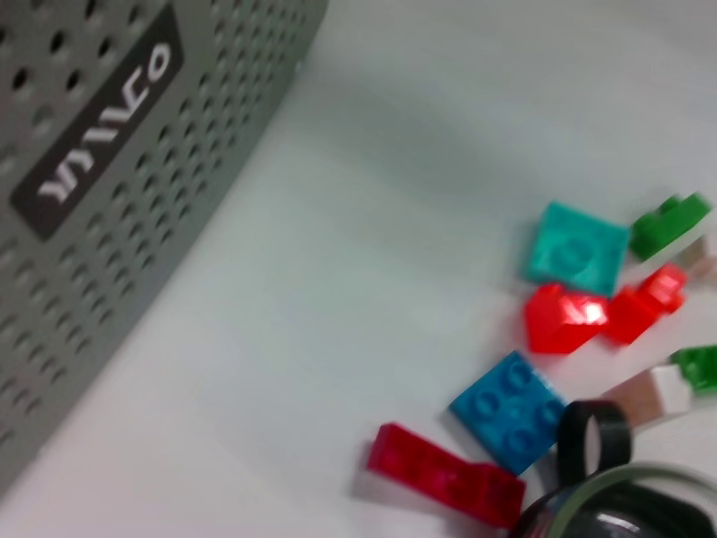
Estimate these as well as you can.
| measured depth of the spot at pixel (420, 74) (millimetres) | 296 |
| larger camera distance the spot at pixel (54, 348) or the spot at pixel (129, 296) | spot at pixel (129, 296) |
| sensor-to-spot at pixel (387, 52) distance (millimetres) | 299 |
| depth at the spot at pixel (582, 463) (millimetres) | 204 |
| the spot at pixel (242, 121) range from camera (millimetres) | 232 |
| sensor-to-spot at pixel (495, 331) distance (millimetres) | 249 |
